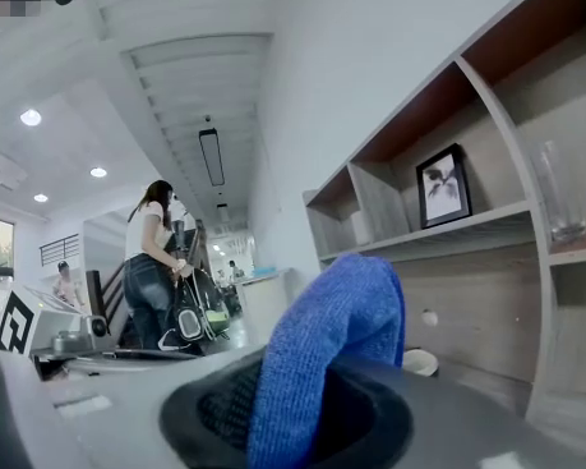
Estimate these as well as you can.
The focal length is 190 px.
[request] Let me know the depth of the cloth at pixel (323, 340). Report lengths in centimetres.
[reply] 7.3
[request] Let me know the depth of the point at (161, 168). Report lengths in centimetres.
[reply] 228.5
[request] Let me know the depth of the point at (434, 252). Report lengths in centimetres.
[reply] 38.1
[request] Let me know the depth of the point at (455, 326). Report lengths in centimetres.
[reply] 34.7
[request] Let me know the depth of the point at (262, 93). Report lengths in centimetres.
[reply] 168.8
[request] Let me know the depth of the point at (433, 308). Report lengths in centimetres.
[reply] 41.0
